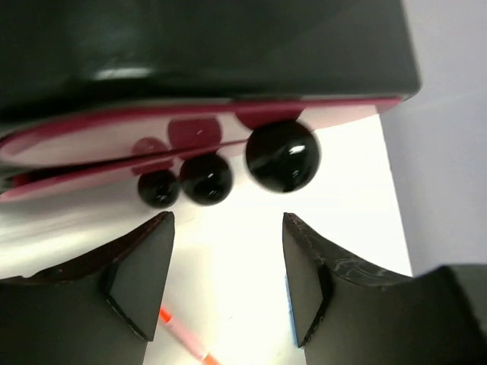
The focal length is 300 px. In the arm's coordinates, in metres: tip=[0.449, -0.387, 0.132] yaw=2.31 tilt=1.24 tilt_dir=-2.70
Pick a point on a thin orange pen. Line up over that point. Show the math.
Thin orange pen: at (181, 334)
Spot straight below the gripper: (137, 232)
Error right in the picture: about 0.045 m
Error up in the picture: about -0.080 m
Picture right, in the arm's axes = (cos(yaw), sin(yaw)) = (cos(2.31), sin(2.31)) = (-0.674, 0.739)
Picture up, in the arm's axes = (-sin(yaw), cos(yaw)) = (-0.739, -0.674)
Move = error right * picture right + error up * picture up = 0.045 * (-0.674, 0.739) + (-0.080) * (-0.739, -0.674) = (0.029, 0.087) m
New position = tip + move = (0.449, -0.387) + (0.029, 0.087) = (0.478, -0.300) m
Distance to move = sqrt(0.029^2 + 0.087^2) = 0.092 m
Lined up before moving (within 0.02 m)? 0.092 >= 0.02, so no
